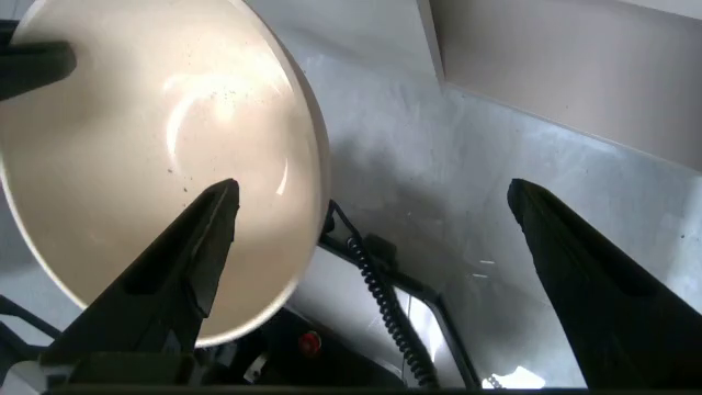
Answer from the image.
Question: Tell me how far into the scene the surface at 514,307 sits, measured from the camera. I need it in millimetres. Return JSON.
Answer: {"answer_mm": 612}

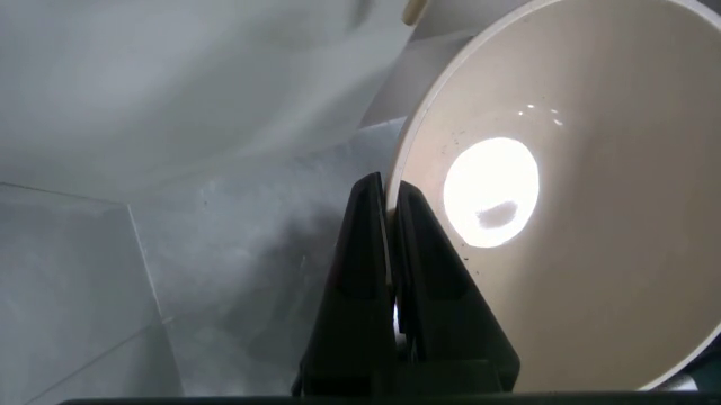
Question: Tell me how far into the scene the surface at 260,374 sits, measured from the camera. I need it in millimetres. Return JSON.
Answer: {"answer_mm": 736}

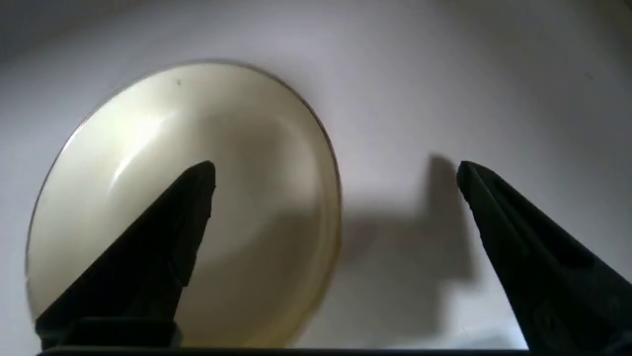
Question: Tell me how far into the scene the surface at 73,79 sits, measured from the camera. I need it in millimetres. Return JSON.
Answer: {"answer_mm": 240}

